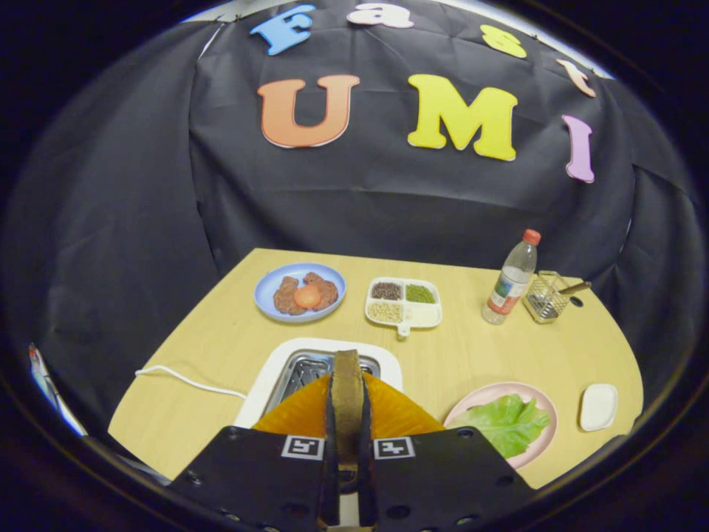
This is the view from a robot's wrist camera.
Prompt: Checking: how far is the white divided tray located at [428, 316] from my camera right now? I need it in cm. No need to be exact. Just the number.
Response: 45

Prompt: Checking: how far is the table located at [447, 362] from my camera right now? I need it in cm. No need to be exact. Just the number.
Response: 36

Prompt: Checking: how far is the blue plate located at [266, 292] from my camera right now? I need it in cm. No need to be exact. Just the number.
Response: 50

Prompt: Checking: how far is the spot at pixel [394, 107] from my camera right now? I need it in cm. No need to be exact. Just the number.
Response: 54

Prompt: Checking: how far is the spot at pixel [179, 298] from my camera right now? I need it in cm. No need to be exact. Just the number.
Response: 60

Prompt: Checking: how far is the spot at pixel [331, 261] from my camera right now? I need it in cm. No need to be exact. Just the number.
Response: 66

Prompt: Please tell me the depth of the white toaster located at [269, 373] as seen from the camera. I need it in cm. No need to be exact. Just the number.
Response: 18

